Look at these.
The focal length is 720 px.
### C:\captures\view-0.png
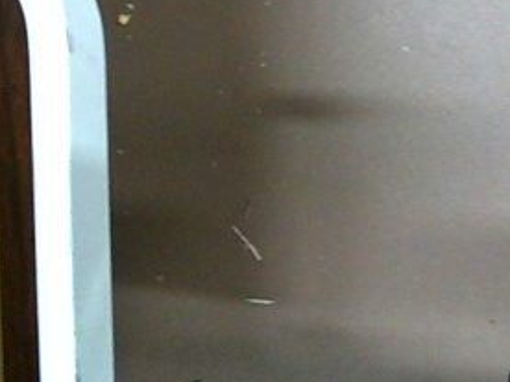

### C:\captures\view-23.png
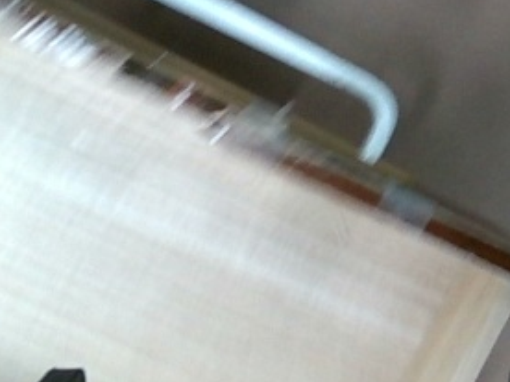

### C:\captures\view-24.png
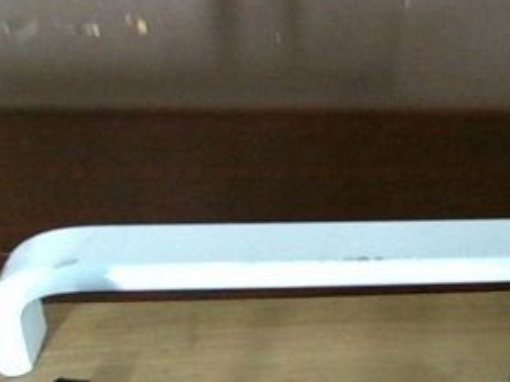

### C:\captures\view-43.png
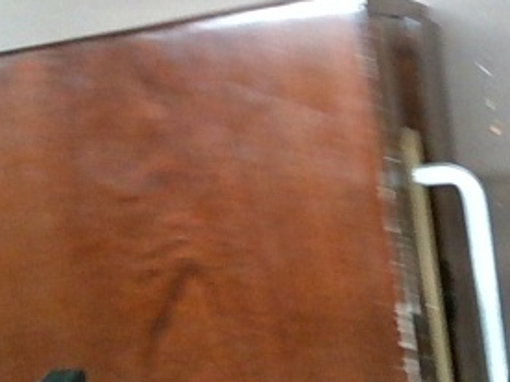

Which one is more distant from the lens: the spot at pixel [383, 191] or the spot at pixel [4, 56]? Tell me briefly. That's the spot at pixel [4, 56].
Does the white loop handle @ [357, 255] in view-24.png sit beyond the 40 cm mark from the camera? Nope
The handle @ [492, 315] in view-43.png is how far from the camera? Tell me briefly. The camera is 35.5 cm from the handle @ [492, 315] in view-43.png.
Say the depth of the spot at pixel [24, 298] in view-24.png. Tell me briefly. Looks like 16.5 cm.
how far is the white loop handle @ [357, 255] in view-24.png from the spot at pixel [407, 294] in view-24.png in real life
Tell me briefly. Looks like 3.7 cm.
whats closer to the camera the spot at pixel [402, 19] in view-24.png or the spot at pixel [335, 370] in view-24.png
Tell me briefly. The spot at pixel [335, 370] in view-24.png is the nearer one.
